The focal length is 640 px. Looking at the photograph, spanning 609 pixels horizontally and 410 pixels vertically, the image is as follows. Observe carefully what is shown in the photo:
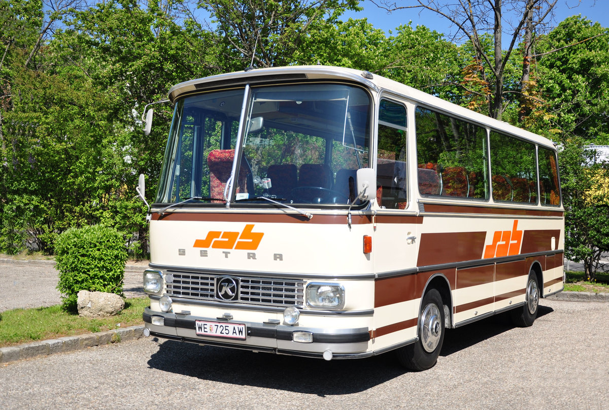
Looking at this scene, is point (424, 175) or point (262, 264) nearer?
point (262, 264)

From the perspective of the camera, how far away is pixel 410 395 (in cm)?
629

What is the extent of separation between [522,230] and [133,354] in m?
6.31

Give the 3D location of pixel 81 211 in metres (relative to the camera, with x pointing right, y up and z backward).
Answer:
(-7.27, -0.21, -20.88)

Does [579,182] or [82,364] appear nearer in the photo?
[82,364]

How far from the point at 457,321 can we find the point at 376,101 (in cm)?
321

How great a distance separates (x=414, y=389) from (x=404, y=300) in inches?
35.5

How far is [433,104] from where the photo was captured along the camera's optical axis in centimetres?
775

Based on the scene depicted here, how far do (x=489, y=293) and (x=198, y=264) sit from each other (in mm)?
4517

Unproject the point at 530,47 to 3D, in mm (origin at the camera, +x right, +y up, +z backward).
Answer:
(5738, 4002, -16297)

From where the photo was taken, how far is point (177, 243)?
6707mm

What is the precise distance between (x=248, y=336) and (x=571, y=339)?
5.68 meters

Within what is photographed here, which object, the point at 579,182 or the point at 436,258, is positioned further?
the point at 579,182

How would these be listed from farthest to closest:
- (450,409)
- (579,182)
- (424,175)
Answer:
(579,182), (424,175), (450,409)

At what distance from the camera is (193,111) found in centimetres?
723

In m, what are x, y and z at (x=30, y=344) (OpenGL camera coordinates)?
(-3.28, -1.66, -7.66)

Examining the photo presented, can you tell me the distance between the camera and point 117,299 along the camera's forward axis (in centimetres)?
966

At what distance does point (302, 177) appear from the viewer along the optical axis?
6.30m

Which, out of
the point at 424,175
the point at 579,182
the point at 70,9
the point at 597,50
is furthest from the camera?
the point at 597,50

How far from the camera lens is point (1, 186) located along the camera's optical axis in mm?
21531

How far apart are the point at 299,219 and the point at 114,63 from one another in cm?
1326

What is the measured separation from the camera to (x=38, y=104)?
67.6ft

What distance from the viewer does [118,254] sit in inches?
388
